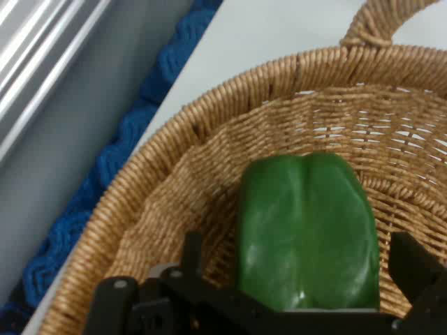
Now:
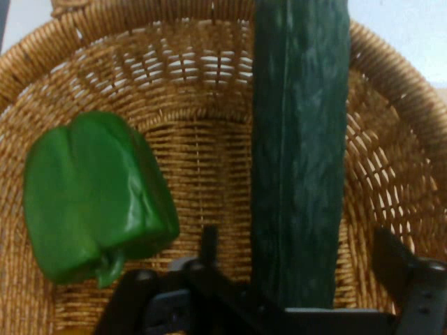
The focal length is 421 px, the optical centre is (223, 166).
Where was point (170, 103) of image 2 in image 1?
[376, 170]
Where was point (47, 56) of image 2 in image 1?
[311, 79]
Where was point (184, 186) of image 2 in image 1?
hidden
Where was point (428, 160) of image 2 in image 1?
out of view
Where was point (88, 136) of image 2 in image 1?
[330, 181]
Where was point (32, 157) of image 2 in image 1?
[259, 176]
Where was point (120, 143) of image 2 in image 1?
[364, 204]
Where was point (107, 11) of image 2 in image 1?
[401, 61]
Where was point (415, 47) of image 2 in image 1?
out of view
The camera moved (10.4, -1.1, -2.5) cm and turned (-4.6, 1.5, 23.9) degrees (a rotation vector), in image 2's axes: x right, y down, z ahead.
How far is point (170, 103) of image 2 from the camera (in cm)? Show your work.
Same point in image 1: (376, 170)
Lens distortion: small
Corrected for the turn = (376, 170) rotated by (4.6, -1.5, -23.9) degrees = (347, 77)
Disparity in x = 347 − 170 = 177 px
Pixels from centre = 347 − 223 = 124 px
Depth = (focal length × move right − pixels from centre × move ahead) ÷ disparity = (421 × 10.4 − 124 × (-2.5)) ÷ 177 = (4378.4 − (-310)) ÷ 177 = 4688.4 ÷ 177 = 26.5 cm
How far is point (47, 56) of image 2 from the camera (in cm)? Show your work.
Same point in image 1: (311, 79)
Lens distortion: small
Corrected for the turn = (311, 79) rotated by (4.6, -1.5, -23.9) degrees = (251, 18)
Disparity in x = 251 − 47 = 204 px
Pixels from centre = 251 − 223 = 28 px
Depth = (focal length × move right − pixels from centre × move ahead) ÷ disparity = (421 × 10.4 − 28 × (-2.5)) ÷ 204 = (4378.4 − (-70)) ÷ 204 = 4448.4 ÷ 204 = 21.8 cm
